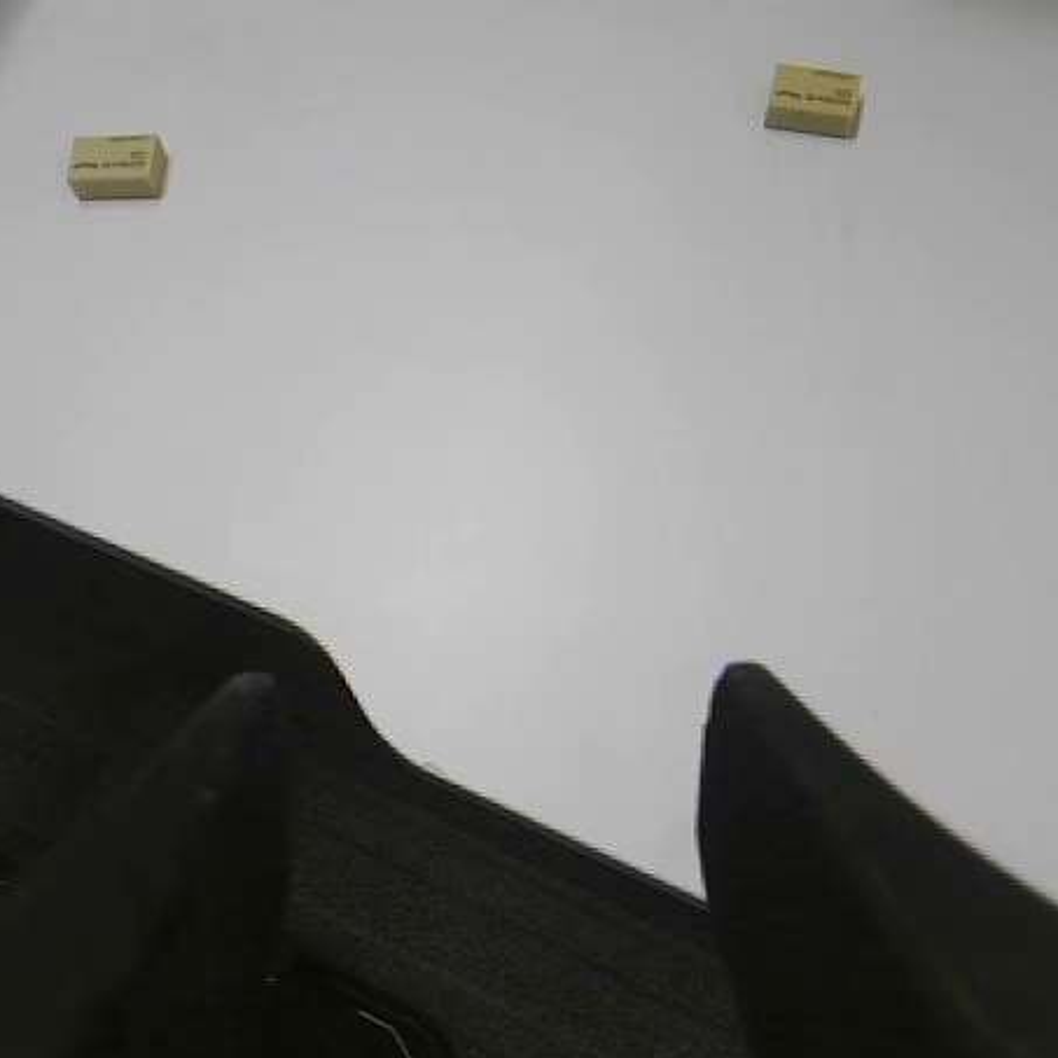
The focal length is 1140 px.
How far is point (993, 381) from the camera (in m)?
0.373
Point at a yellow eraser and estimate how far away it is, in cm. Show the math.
Position in the image: (813, 99)
Edges: (771, 94), (861, 107)
Apparent span = √((861 - 771)² + (107 - 94)²) = 91 px
Physical span ≈ 3.2 cm
Depth = focal length × physical span / apparent span = 1140 × 3.2 / 91 = 40.1 cm
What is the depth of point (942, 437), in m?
0.366
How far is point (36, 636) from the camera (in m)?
1.082
